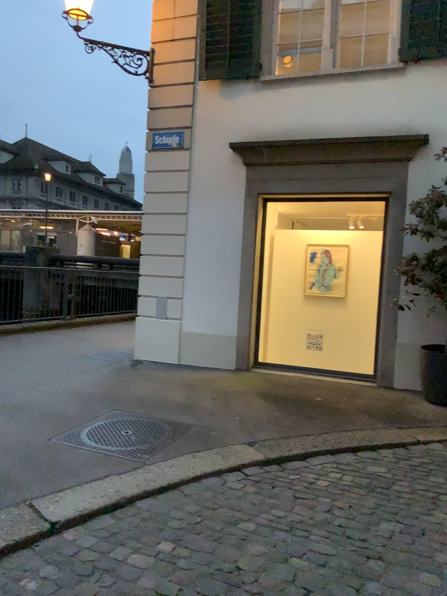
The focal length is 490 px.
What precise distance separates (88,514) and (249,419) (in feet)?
6.08

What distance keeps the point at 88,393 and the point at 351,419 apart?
244 cm

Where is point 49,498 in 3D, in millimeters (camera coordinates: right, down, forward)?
(-972, 1157, 2762)

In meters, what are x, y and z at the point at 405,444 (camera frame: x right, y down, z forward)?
(1.42, 1.19, 3.85)

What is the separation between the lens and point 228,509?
2.73 meters

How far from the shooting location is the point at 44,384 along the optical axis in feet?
16.0

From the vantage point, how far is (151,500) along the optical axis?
2816 mm

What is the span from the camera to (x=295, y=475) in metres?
3.21

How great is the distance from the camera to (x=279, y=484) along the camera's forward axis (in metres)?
3.07

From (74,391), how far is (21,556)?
2474 millimetres

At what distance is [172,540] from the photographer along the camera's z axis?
244cm

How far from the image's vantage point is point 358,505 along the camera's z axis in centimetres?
282

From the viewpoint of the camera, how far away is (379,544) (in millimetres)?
2414

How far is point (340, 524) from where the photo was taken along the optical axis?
2605 mm

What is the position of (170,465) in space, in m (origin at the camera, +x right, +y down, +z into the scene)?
(-0.35, 1.15, 3.25)
